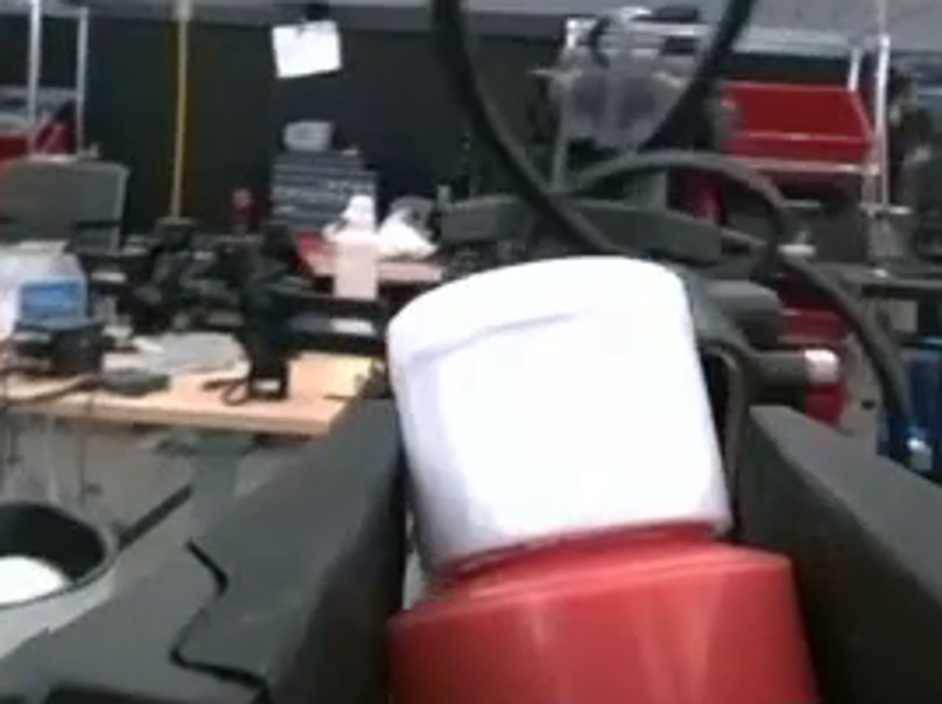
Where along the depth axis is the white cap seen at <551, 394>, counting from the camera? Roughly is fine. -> 9 cm
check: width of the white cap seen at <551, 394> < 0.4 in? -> no
